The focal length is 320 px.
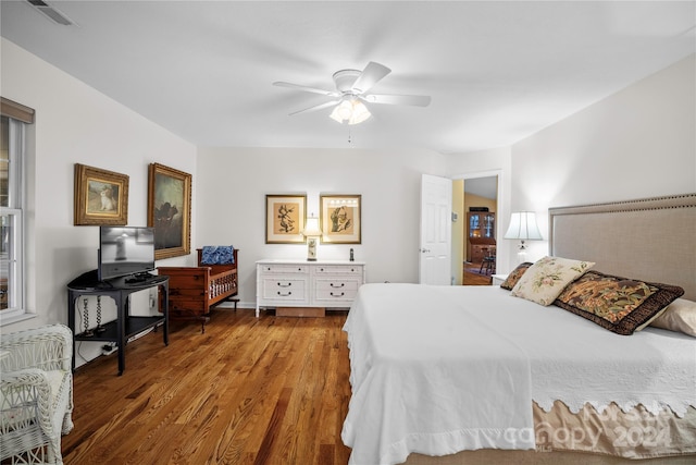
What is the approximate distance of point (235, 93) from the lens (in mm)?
2949

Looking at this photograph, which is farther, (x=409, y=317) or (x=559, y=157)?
(x=559, y=157)

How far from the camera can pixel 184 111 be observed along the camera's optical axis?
137 inches

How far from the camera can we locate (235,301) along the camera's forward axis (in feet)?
15.5

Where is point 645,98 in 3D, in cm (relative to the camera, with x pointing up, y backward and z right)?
(107, -253, 237)

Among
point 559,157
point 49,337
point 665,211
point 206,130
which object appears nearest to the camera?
point 49,337

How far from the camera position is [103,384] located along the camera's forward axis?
2520mm

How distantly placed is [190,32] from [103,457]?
8.34ft

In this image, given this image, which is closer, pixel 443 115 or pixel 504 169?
pixel 443 115

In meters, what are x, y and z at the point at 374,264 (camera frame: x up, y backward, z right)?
(-0.50, -5.05, 0.42)

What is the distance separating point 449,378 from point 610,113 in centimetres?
292

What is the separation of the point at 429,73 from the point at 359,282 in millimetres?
2879

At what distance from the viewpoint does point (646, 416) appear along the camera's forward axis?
4.82 feet

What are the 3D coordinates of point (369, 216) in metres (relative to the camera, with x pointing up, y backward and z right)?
(0.26, -5.04, 0.34)

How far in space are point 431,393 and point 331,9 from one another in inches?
81.4

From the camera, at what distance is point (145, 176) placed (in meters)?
3.77

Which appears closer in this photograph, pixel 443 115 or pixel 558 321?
pixel 558 321

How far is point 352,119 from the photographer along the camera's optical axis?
275 centimetres

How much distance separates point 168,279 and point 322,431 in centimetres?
230

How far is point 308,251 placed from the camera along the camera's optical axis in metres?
4.84

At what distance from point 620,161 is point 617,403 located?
218 cm

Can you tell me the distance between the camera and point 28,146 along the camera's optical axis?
240cm

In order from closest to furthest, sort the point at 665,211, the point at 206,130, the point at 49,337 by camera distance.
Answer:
the point at 49,337 → the point at 665,211 → the point at 206,130
